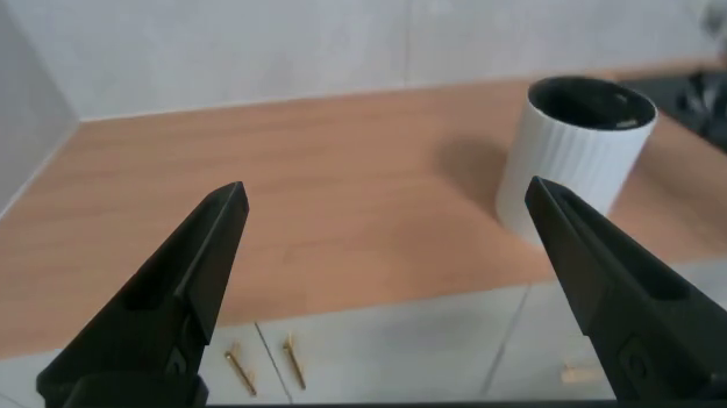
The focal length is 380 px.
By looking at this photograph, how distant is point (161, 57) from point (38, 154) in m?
0.315

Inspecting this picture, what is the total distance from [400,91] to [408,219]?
465 mm

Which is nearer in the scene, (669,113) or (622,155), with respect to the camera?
(622,155)

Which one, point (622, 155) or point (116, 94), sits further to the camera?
point (116, 94)

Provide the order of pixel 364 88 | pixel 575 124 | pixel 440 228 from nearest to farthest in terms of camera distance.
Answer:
pixel 575 124 < pixel 440 228 < pixel 364 88

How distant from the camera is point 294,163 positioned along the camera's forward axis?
0.731 meters

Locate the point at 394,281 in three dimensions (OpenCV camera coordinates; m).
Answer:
(0.043, 0.107, 0.517)

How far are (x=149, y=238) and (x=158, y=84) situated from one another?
17.96 inches

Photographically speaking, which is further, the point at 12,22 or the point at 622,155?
the point at 12,22

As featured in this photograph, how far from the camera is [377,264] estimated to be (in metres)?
0.539

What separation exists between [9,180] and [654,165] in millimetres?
1188

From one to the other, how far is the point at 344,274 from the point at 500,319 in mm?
284

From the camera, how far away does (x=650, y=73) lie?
998 millimetres

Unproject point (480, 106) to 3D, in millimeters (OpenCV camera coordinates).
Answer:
(272, -227, 878)

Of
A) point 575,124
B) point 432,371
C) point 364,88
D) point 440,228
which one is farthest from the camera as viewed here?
point 364,88

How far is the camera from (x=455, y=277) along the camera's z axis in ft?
1.707

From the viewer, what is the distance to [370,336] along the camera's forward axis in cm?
58.6

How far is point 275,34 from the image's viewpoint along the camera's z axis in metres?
0.831

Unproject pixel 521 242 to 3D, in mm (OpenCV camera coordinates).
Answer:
(236, 57, 562)

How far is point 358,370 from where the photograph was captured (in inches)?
26.98

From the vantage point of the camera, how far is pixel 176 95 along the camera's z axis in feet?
2.939

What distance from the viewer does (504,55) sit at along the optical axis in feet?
3.103

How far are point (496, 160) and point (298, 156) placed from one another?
381 mm
